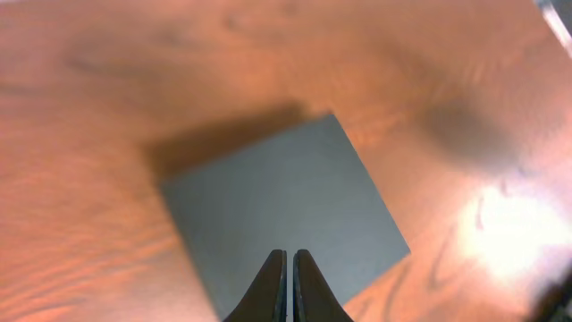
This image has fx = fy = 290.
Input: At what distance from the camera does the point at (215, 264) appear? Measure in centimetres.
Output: 25.2 cm
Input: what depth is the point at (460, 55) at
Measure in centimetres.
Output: 57.7 cm
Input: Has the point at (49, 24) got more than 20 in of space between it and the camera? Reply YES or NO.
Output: NO
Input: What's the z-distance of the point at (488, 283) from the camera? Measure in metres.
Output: 0.456 m
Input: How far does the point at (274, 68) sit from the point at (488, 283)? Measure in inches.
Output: 18.6 in
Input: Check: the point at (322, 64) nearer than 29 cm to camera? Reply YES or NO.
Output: NO
